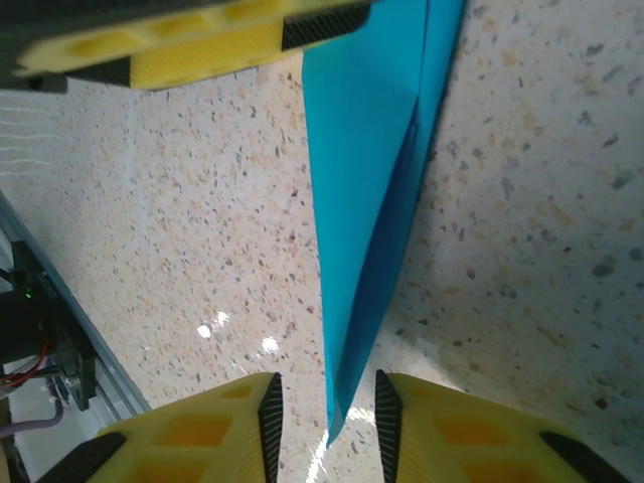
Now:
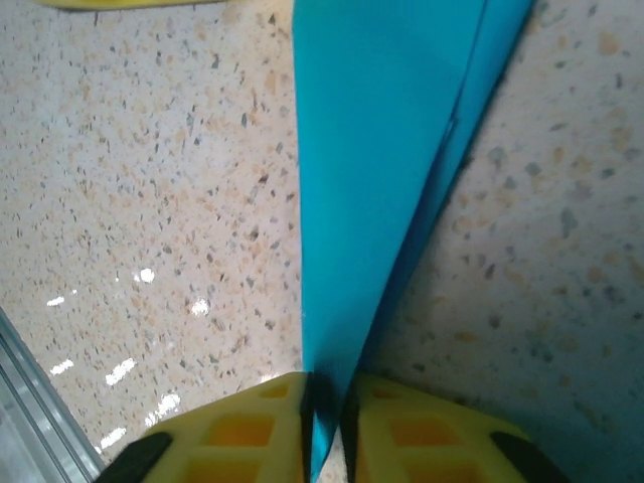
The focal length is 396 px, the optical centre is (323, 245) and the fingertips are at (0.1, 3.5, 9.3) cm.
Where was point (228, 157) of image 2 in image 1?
[268, 181]
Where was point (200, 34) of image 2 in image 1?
[241, 95]
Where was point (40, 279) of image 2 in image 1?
[132, 306]
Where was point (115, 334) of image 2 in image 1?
[192, 342]
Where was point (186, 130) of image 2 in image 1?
[236, 166]
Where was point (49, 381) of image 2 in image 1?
[141, 395]
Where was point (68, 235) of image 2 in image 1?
[153, 265]
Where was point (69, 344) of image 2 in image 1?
[157, 358]
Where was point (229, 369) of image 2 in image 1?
[283, 354]
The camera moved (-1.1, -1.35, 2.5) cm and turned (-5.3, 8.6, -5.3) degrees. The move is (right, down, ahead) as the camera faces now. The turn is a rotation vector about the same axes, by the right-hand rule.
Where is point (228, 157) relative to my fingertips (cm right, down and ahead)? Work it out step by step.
Match in image 1: (268, 181)
Lens distortion: small
With the camera's turn undone = (268, 181) rotated by (5.3, -8.6, 5.3) degrees = (212, 132)
Disparity in y = 132 - 157 = -25 px
Pixels from centre = 132 - 245 = -113 px
Depth = (focal length · move down - pixels from centre · move ahead) / disparity = (396 · (-1.35) - (-113) · 2.5) / (-25) = (-534.6 - (-282.5)) / (-25) = -252.1 / (-25) = 10.1 cm
Right of the camera = (x - centre x) · depth / focal length = (228 - 323) · 10.1 / 396 = -2.4 cm
Down from the camera = (y - centre y) · depth / focal length = (157 - 245) · 10.1 / 396 = -2.2 cm
From the fingertips = (right, down, depth) - fingertips = (-2.4, -2.2, 10.1) - (0.1, 3.5, 9.3) = (-2.5, -5.7, 0.8) cm
Would the fingertips close on that exact spot? no
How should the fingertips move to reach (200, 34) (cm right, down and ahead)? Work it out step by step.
Match in image 1: (241, 95)
Lens distortion: small, but the point shifts too little to triangulate reliably
Estimated depth ≈ 10.0 cm
Right of the camera = (x - centre x) · depth / focal length = (200 - 323) · 10.0 / 396 = -3.1 cm
Down from the camera = (y - centre y) · depth / focal length = (34 - 245) · 10.0 / 396 = -5.3 cm
From the fingertips = (right, down, depth) - fingertips = (-3.1, -5.3, 10.0) - (0.1, 3.5, 9.3) = (-3.2, -8.8, 0.7) cm
Would the fingertips close on that exact spot? no
